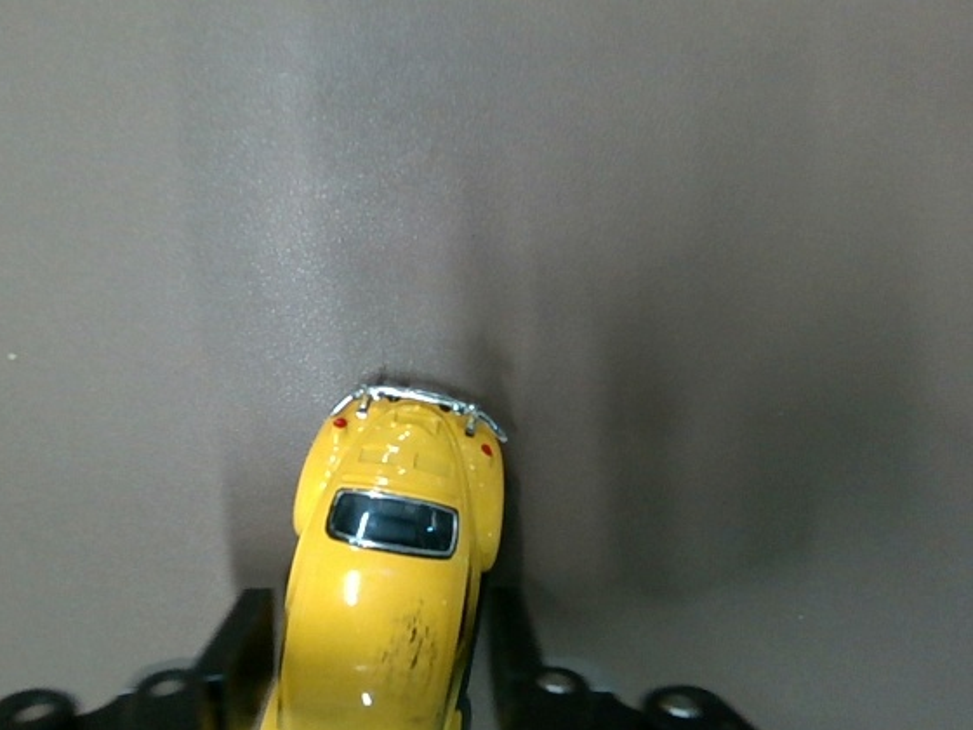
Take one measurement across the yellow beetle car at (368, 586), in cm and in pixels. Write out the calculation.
True size ≈ 3.7 cm
Edges: (290, 575), (477, 603)
Size in the image = √((477 - 290)² + (603 - 575)²) = 189 px
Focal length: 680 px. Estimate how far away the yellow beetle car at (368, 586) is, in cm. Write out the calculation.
Distance = focal length × true size / size in the image = 680 × 3.7 / 189 = 13.3 cm
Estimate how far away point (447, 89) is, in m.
0.138
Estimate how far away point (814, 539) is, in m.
0.145
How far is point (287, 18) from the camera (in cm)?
13.9
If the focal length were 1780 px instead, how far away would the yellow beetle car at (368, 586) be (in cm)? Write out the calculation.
Distance = focal length × true size / size in the image = 1780 × 3.7 / 189 = 34.8 cm
